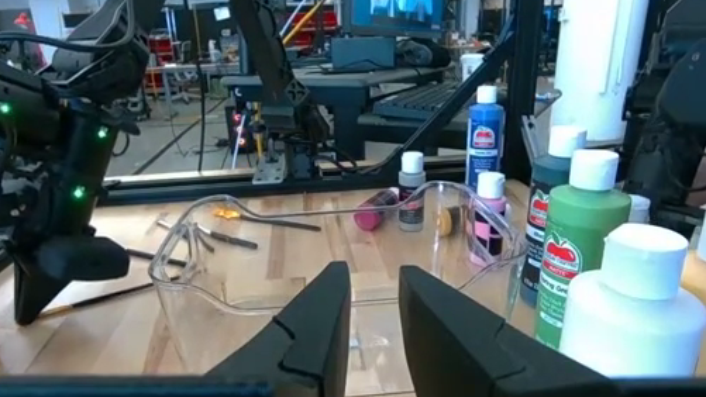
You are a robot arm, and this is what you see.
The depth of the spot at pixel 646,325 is 18 cm.
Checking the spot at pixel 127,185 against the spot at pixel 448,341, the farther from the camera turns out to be the spot at pixel 127,185.
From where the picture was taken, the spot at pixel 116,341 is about 31 cm away.
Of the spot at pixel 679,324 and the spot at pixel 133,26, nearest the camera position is the spot at pixel 679,324.
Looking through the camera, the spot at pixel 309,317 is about 8 cm away.
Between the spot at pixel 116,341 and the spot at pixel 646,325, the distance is 32 cm.
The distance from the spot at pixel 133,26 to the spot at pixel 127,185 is 34 cm.
